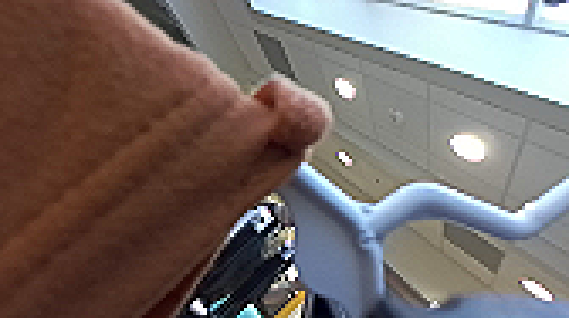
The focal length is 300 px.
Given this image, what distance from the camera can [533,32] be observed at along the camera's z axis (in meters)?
1.553

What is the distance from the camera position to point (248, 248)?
1252 mm

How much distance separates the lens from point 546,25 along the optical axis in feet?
5.006

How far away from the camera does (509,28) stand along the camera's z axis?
1.619m

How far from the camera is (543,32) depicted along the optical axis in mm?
1530

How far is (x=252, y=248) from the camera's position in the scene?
1.264m

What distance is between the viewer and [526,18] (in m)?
1.561

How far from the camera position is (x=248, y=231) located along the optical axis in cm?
124.5

